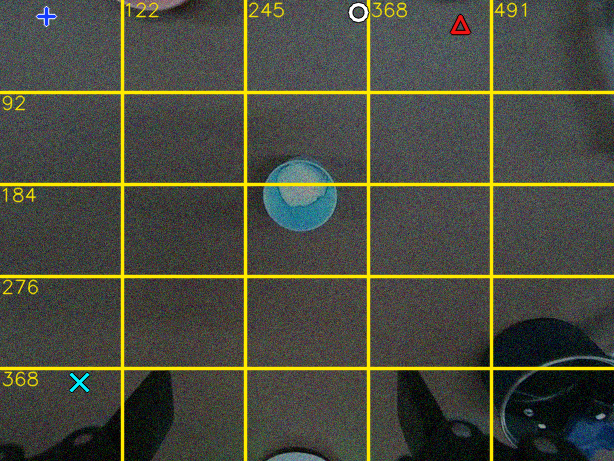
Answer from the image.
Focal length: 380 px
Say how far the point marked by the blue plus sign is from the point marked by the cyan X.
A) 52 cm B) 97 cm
A
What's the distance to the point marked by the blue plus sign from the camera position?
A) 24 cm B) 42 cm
B
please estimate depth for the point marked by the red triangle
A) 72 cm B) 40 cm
B
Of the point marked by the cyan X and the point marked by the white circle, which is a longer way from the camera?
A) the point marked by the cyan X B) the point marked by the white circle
A
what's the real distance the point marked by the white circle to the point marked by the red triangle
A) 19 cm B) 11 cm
B
